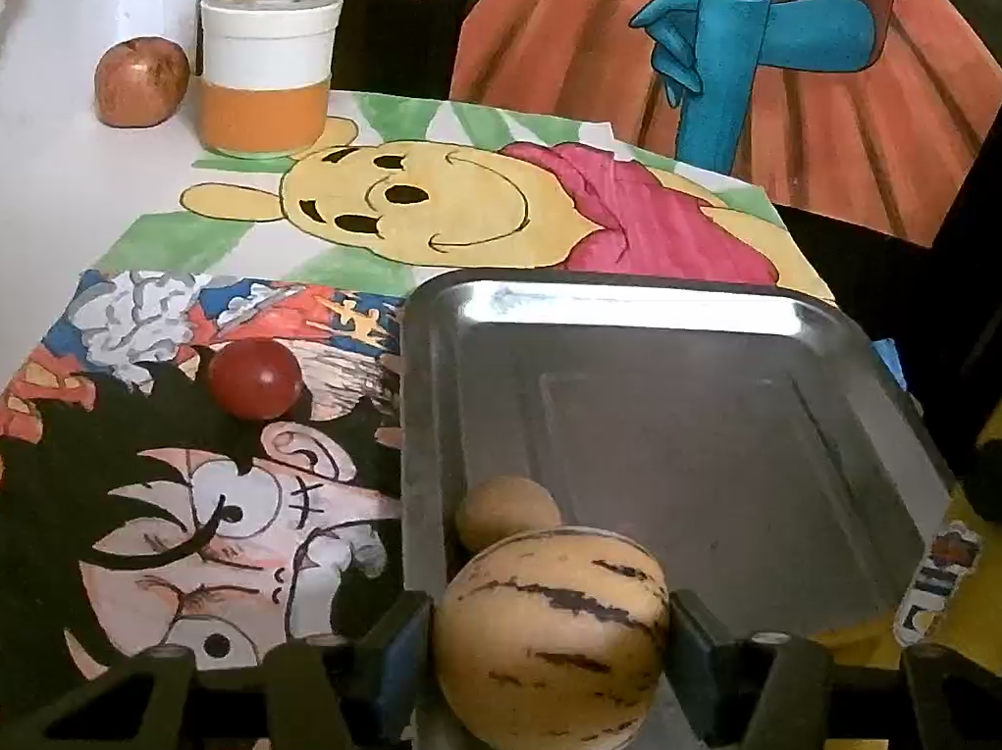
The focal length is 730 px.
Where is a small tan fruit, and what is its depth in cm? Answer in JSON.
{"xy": [503, 506], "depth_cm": 19.8}
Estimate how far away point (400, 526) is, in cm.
21.6
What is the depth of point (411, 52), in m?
0.642
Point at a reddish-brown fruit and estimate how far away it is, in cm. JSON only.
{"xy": [138, 81], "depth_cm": 36.5}
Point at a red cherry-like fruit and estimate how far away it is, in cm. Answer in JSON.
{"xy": [253, 377], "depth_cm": 22.2}
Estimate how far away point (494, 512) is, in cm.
19.7
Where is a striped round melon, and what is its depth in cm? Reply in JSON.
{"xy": [548, 634], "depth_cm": 12.6}
